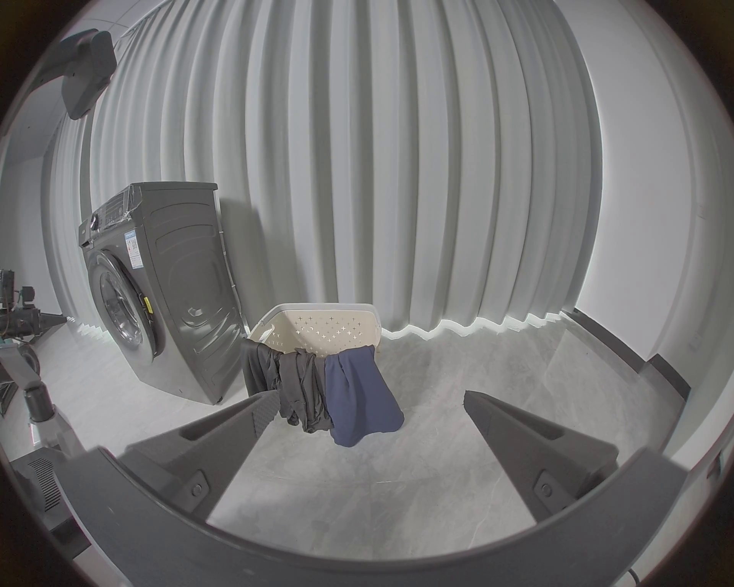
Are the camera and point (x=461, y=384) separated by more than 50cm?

yes

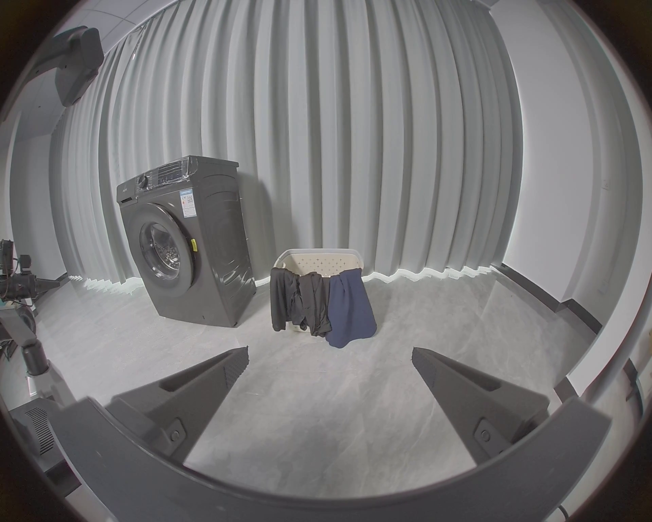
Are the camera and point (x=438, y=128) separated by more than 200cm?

no

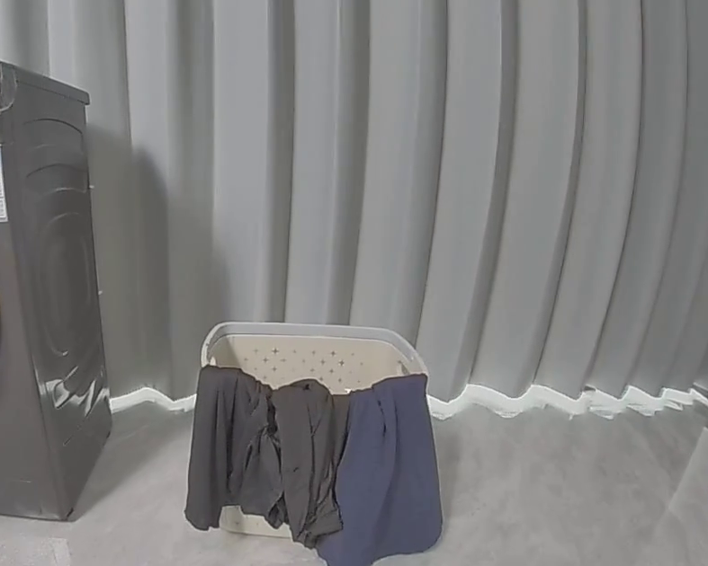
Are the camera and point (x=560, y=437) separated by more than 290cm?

no

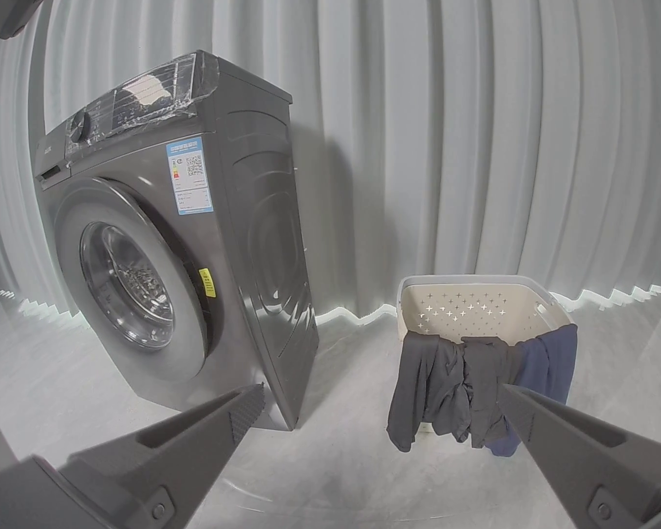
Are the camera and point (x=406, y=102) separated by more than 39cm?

yes

